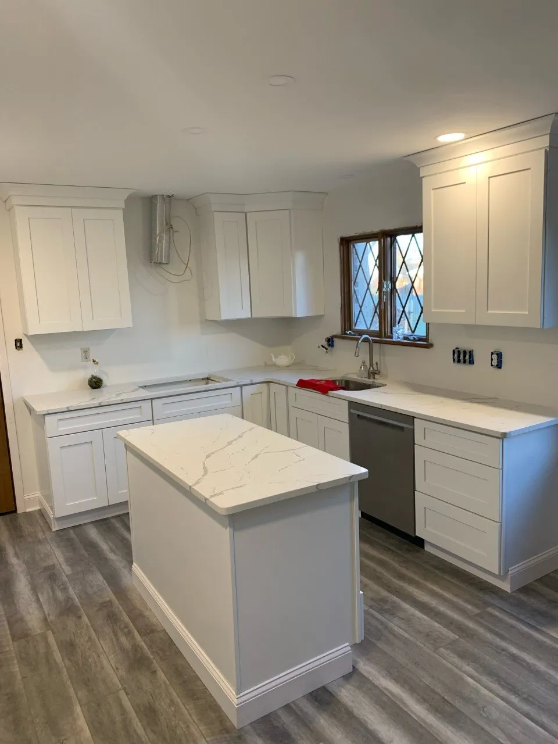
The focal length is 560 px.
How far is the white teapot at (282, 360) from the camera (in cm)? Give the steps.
Endpoints: (271, 359), (294, 358)
Real size ≈ 20.5 cm
Size in the image = √((294 - 271)² + (359 - 358)²) = 23 px
Depth = focal length · real size / size in the image = 560 · 20.5 / 23 = 499.1 cm
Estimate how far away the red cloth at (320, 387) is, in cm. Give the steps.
Endpoints: (296, 386), (344, 388)
Real size ≈ 35.4 cm
Size in the image = √((344 - 296)² + (388 - 386)²) = 48 px
Depth = focal length · real size / size in the image = 560 · 35.4 / 48 = 413.0 cm
